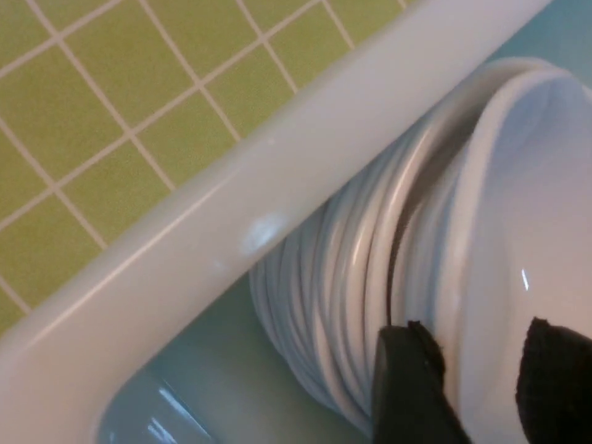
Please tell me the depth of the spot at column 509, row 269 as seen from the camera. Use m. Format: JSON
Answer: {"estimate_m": 0.195}
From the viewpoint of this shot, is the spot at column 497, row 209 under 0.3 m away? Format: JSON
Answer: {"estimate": true}
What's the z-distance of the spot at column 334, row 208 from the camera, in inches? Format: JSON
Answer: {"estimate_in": 6.2}
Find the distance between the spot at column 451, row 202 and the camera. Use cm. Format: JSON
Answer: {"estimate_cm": 13.6}
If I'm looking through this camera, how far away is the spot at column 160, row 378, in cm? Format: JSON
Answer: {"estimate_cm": 24.3}
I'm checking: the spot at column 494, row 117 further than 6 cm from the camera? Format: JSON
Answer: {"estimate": true}
